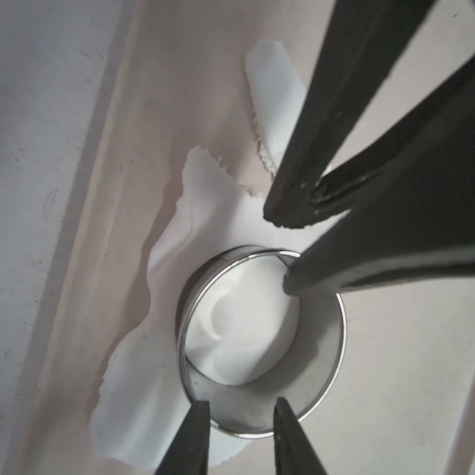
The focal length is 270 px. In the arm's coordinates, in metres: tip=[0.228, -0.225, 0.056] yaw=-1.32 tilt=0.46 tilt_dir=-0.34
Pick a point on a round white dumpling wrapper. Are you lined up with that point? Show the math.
Round white dumpling wrapper: at (239, 328)
Spot straight below the gripper: (194, 350)
Gap right in the picture ≈ 0.023 m
Gap up in the picture ≈ 0.008 m
Picture right, in the arm's axes = (cos(yaw), sin(yaw)) = (cos(-1.32), sin(-1.32)) = (0.248, -0.969)
Picture up, in the arm's axes = (-sin(yaw), cos(yaw)) = (0.969, 0.248)
Move = gap right · picture right + gap up · picture up = 0.023 · (0.248, -0.969) + 0.008 · (0.969, 0.248) = (0.013, -0.020) m
Goal = tip + move = (0.228, -0.225) + (0.013, -0.020) = (0.241, -0.245) m
Length of the move = √(0.013² + (-0.020)²) = 0.024 m
Lined up (within 0.02 m)? 0.024 ≥ 0.02, so no
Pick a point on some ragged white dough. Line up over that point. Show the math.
Ragged white dough: at (149, 369)
Spot straight below the gripper: (194, 350)
Gap right in the picture ≈ -0.021 m
Gap up in the picture ≈ -0.008 m
Picture right, in the arm's axes = (cos(yaw), sin(yaw)) = (cos(-1.32), sin(-1.32)) = (0.248, -0.969)
Picture up, in the arm's axes = (-sin(yaw), cos(yaw)) = (0.969, 0.248)
Move = gap right · picture right + gap up · picture up = -0.021 · (0.248, -0.969) + (-0.008) · (0.969, 0.248) = (-0.013, 0.018) m
Goal = tip + move = (0.228, -0.225) + (-0.013, 0.018) = (0.215, -0.207) m
Length of the move = √((-0.013)² + 0.018²) = 0.022 m
Lined up before moving (within 0.02 m)? 0.022 ≥ 0.02, so no
